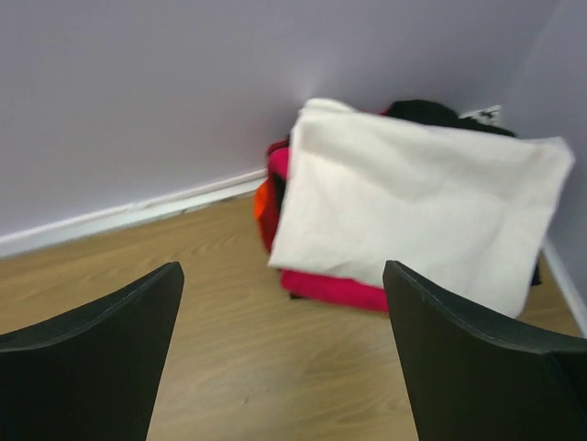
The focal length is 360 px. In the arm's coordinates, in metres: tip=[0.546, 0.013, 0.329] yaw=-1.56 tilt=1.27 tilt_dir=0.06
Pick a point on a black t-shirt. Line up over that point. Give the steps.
Black t-shirt: pixel (421, 110)
Where the gripper would land: (333, 336)
Gap right in the image ≈ 0.125 m
Gap up in the image ≈ 0.250 m
Image right, in the arm's axes = (cos(yaw), sin(yaw)) = (cos(-1.56), sin(-1.56)) = (0.011, -1.000)
Image up, in the arm's axes = (-sin(yaw), cos(yaw)) = (1.000, 0.011)
Move = gap right × image right + gap up × image up = 0.125 × (0.011, -1.000) + 0.250 × (1.000, 0.011) = (0.251, -0.122) m
New position = tip + move = (0.546, 0.013) + (0.251, -0.122) = (0.797, -0.109) m
Length of the move = √(0.251² + (-0.122)²) = 0.279 m
Lined up to begin with (within 0.02 m)? 0.279 ≥ 0.02, so no
